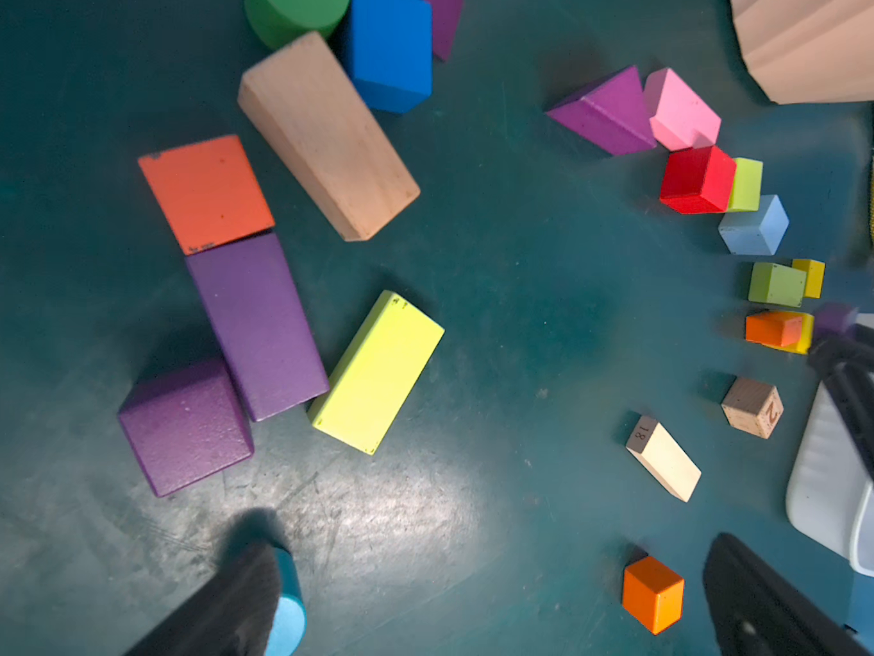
Prompt: Would you say the purple cube is left or right of the gripper?
Response: left

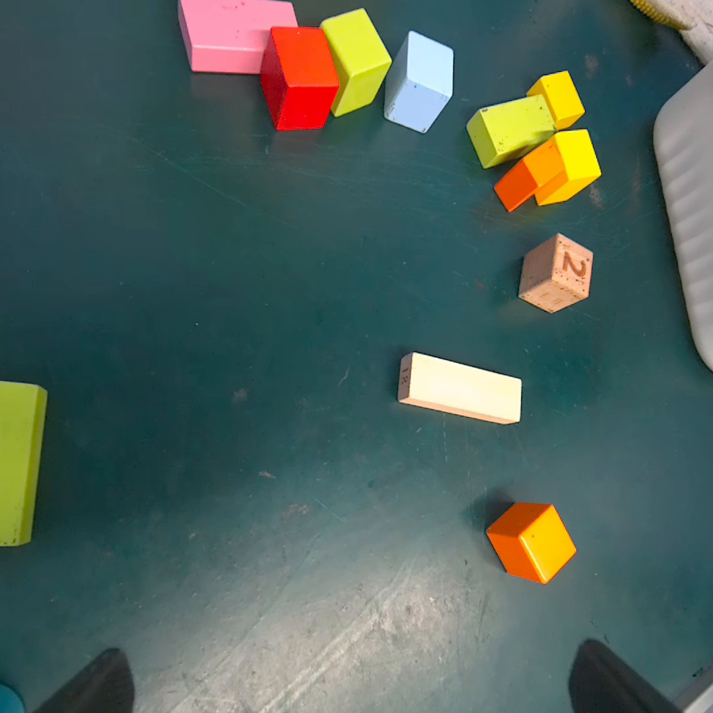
Prompt: Would you say the white storage bin at x=712, y=250 is left or right of the gripper?
Response: right

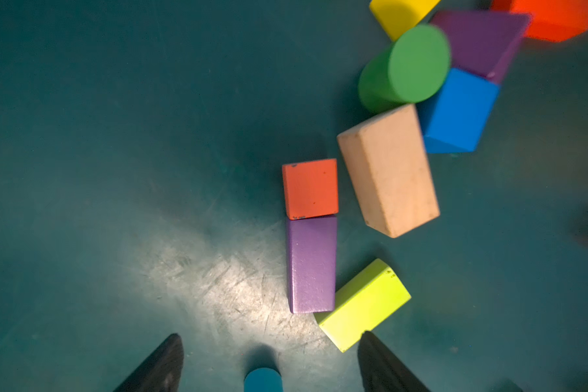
Prompt: Would you say the purple wedge at x=481, y=44 is left or right of the gripper?
Response: right

